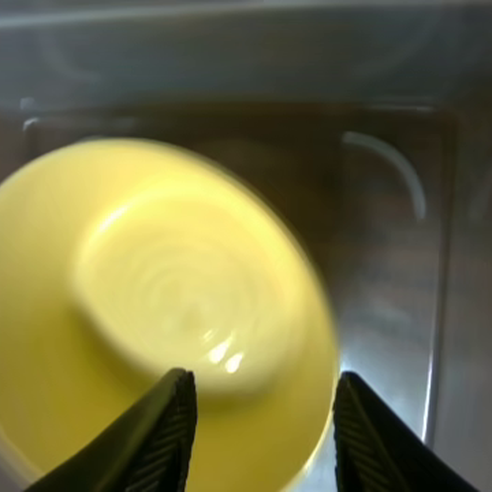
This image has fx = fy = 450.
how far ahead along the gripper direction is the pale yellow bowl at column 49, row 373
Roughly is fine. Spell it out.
thirty-nine millimetres
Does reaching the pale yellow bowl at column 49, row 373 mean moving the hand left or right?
left
